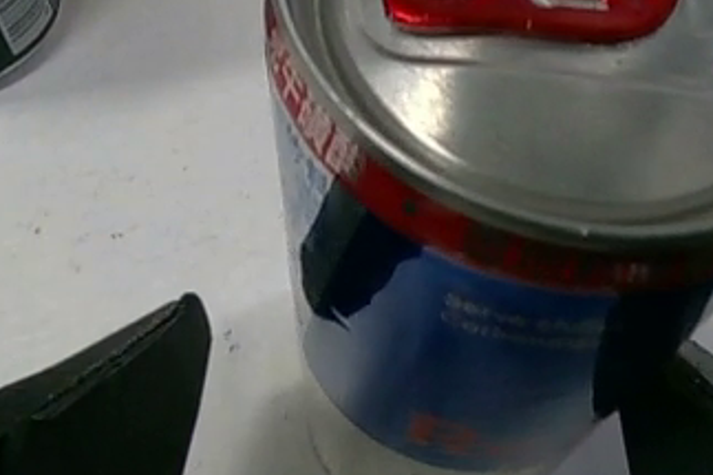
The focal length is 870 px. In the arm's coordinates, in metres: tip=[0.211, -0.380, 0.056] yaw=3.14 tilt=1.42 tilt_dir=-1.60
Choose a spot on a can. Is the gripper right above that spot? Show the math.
Can: at (581, 29)
Where the gripper would land: (408, 324)
Error right in the picture ≈ 0.005 m
Error up in the picture ≈ -0.008 m (measured parallel to the ground, though from here the point appears above the landing spot)
Picture right, in the arm's axes = (cos(yaw), sin(yaw)) = (cos(3.14), sin(3.14)) = (-1.000, 0.002)
Picture up, in the arm's axes = (-sin(yaw), cos(yaw)) = (-0.002, -1.000)
Move = error right · picture right + error up · picture up = 0.005 · (-1.000, 0.002) + (-0.008) · (-0.002, -1.000) = (-0.005, 0.008) m
New position = tip + move = (0.211, -0.380) + (-0.005, 0.008) = (0.206, -0.372) m
Distance to move = √((-0.005)² + 0.008²) = 0.009 m
Lined up (within 0.02 m)? 0.009 < 0.02, so yes
